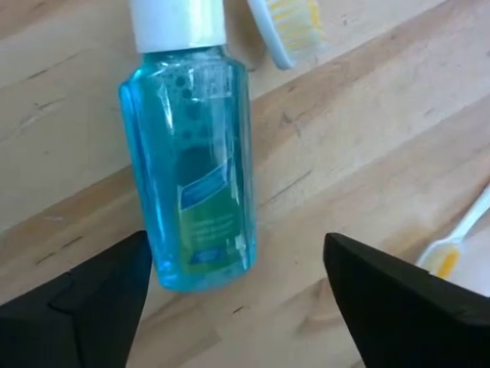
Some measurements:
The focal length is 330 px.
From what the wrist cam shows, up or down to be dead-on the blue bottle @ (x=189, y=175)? up
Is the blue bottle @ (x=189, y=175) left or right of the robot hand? left
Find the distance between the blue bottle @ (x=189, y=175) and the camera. 8.4 cm
